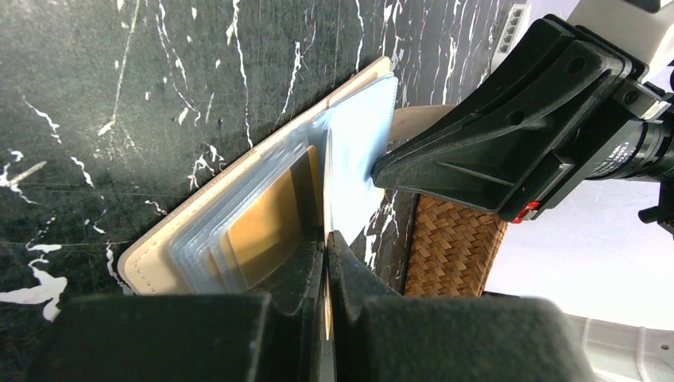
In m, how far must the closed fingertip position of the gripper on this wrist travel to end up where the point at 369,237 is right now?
0.111

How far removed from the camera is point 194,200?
108 mm

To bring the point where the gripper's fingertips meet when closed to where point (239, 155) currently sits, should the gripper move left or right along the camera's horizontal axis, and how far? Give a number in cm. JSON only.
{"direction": "left", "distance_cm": 3.0}

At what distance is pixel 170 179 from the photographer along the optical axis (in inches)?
3.96

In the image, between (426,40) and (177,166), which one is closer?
(177,166)

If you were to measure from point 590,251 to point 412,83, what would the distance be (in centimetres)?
67.0

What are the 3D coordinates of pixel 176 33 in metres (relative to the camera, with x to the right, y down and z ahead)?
(-0.040, -0.042, 0.089)

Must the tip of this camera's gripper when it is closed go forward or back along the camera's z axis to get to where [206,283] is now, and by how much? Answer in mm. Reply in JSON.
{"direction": "back", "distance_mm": 36}

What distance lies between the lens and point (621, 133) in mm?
163

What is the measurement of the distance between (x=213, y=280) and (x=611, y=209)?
0.772 meters

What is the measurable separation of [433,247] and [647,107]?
22.7 centimetres

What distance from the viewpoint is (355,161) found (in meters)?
0.187

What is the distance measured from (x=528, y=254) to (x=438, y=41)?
657 millimetres

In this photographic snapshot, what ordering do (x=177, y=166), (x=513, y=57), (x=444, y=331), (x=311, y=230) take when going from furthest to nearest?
(x=513, y=57) > (x=311, y=230) > (x=177, y=166) > (x=444, y=331)

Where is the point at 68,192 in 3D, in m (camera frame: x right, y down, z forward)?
(-0.061, 0.000, 0.079)

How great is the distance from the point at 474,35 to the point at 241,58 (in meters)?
0.316

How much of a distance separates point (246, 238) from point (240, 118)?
0.042m

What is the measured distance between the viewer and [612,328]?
0.408 meters

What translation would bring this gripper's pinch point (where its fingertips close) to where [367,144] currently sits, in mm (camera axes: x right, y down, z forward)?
(23, -45, 40)

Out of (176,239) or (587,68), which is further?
(587,68)

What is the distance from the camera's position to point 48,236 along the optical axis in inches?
3.05

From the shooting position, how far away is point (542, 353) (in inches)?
1.19

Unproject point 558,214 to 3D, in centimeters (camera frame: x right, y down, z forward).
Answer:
(46.2, 4.1, 69.1)

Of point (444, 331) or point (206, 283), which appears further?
point (206, 283)

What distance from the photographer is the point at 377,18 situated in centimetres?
17.5

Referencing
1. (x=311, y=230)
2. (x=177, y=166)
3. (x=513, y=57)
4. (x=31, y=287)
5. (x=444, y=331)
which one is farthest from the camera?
(x=513, y=57)

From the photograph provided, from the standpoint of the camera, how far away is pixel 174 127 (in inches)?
3.81
